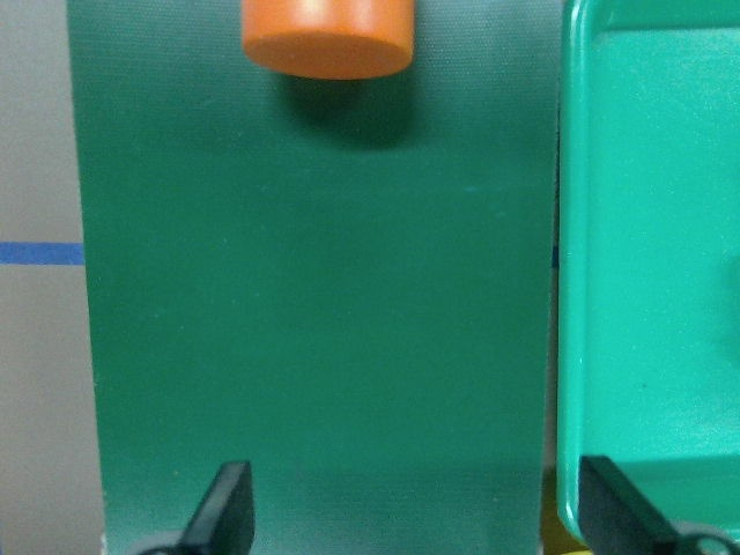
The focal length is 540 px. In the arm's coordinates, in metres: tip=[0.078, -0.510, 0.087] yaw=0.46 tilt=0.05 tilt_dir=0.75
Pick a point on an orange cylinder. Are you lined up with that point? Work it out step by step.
Orange cylinder: at (319, 39)
Where the gripper would land: (404, 440)
Error right in the image ~ -0.022 m
Error up in the image ~ 0.118 m
Image right, in the arm's axes = (cos(yaw), sin(yaw)) = (cos(0.46), sin(0.46)) = (0.896, 0.444)
Image up, in the arm's axes = (-sin(yaw), cos(yaw)) = (-0.444, 0.896)
Move = error right * image right + error up * image up = -0.022 * (0.896, 0.444) + 0.118 * (-0.444, 0.896) = (-0.072, 0.096) m
Goal = tip + move = (0.078, -0.510) + (-0.072, 0.096) = (0.006, -0.414) m
Distance to move = sqrt((-0.072)**2 + 0.096**2) = 0.120 m
Lined up (within 0.02 m)? 0.120 >= 0.02, so no
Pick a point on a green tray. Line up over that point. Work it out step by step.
Green tray: at (651, 116)
Where the gripper would land: (404, 440)
Error right in the image ~ 0.118 m
Error up in the image ~ 0.118 m
Image right, in the arm's axes = (cos(yaw), sin(yaw)) = (cos(0.46), sin(0.46)) = (0.896, 0.444)
Image up, in the arm's axes = (-sin(yaw), cos(yaw)) = (-0.444, 0.896)
Move = error right * image right + error up * image up = 0.118 * (0.896, 0.444) + 0.118 * (-0.444, 0.896) = (0.053, 0.158) m
Goal = tip + move = (0.078, -0.510) + (0.053, 0.158) = (0.131, -0.352) m
Distance to move = sqrt(0.053**2 + 0.158**2) = 0.167 m
Lined up already (within 0.02 m)? 0.167 >= 0.02, so no
